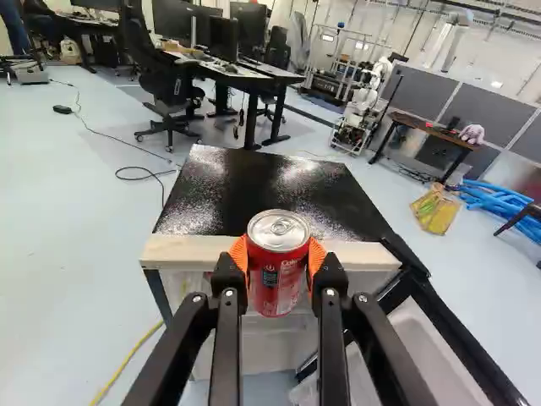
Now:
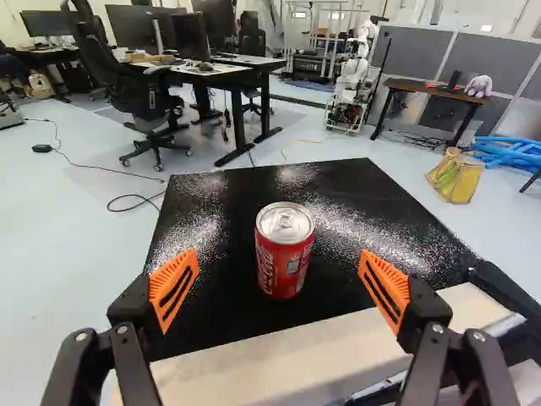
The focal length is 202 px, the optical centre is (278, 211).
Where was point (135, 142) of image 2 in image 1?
[152, 122]
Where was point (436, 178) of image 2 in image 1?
[418, 208]
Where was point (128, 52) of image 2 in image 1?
[162, 39]
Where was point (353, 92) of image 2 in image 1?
[360, 118]
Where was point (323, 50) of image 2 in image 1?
[342, 74]
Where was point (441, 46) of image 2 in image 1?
[446, 92]
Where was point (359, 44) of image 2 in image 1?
[372, 76]
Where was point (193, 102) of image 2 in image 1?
[213, 97]
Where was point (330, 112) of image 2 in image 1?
[336, 131]
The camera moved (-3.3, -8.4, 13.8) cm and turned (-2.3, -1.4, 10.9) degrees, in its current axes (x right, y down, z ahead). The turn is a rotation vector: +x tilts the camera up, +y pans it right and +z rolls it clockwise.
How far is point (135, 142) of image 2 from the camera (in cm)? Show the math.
In image 1: (152, 122)
Lens distortion: small
Corrected for the turn = (152, 122) rotated by (2.3, 1.4, -10.9) degrees = (142, 139)
Shift in x = 142 - 135 = 7 px, too small to triangulate
Depth ≈ 208.3 cm
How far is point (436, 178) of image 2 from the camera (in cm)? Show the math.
In image 1: (418, 208)
Lens distortion: small
Corrected for the turn = (418, 208) rotated by (2.3, 1.4, -10.9) degrees = (422, 172)
Shift in x = 422 - 436 = -14 px
Pixels from centre = 422 - 278 = 144 px
Depth = (focal length × move right - pixels from centre × move ahead) / shift = (202 × (-3.3) - 144 × 13.8) / (-14) = (-666.6 - 1987.2) / (-14) = -2653.8 / (-14) = 189.6 cm
